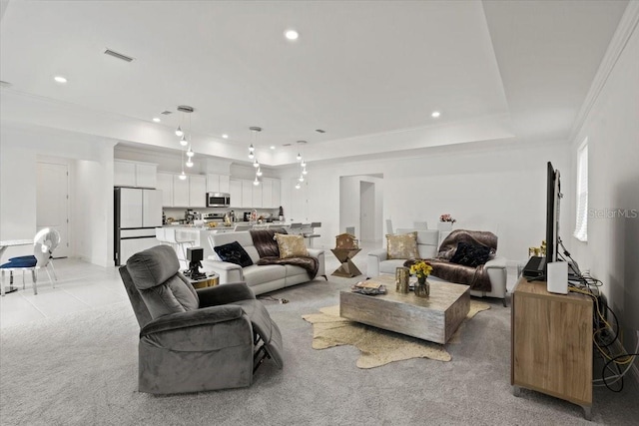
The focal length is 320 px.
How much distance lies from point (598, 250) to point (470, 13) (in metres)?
2.75

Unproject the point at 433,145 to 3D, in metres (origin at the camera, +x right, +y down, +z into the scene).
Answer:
(2.40, -1.42, 6.66)

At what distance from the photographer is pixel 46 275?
5.79m

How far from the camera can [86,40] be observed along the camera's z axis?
130 inches

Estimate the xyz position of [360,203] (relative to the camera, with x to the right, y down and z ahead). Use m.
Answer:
(1.50, -0.36, 11.52)

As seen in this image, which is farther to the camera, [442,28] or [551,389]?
[442,28]

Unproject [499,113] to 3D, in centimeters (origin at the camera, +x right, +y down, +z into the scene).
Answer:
(323, -179, 570)

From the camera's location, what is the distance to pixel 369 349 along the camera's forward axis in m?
2.74

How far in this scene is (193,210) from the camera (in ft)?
28.2

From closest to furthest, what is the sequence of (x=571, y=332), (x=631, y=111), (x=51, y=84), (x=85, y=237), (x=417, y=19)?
(x=571, y=332) < (x=631, y=111) < (x=417, y=19) < (x=51, y=84) < (x=85, y=237)

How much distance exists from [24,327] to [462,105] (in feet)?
21.3

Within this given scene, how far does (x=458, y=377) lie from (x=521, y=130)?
15.5ft

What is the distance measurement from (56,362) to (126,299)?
1.79m

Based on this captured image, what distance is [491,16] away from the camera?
2.23m

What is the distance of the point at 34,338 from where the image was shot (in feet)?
9.84

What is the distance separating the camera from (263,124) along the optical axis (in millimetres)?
6480

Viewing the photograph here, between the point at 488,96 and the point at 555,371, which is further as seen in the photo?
the point at 488,96

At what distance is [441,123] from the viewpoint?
638 cm

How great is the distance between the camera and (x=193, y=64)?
3.81m

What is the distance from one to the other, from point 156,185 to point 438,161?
680 cm

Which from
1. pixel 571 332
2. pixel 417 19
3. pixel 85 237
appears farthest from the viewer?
pixel 85 237

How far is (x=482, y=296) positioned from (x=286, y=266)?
107 inches

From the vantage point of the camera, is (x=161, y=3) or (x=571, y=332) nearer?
(x=571, y=332)
